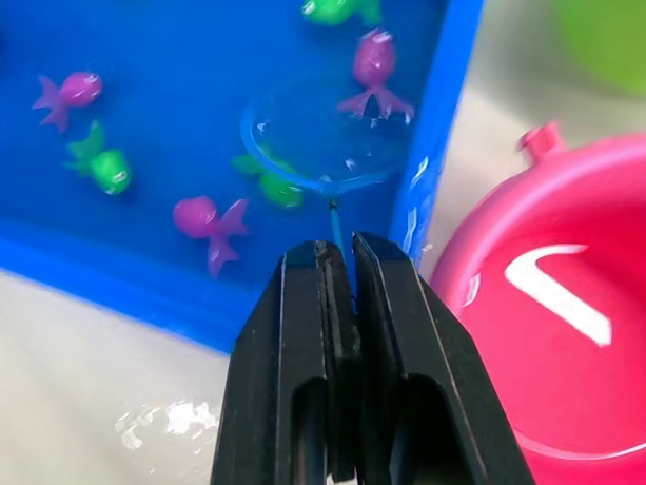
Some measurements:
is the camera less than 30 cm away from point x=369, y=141 Yes.
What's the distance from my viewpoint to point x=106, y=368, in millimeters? 202 mm.
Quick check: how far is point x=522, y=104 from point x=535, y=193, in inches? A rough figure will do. 4 in.
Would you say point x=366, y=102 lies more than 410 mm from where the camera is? No.
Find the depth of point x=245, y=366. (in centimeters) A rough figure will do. 6 cm.
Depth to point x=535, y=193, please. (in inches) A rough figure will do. 5 in.
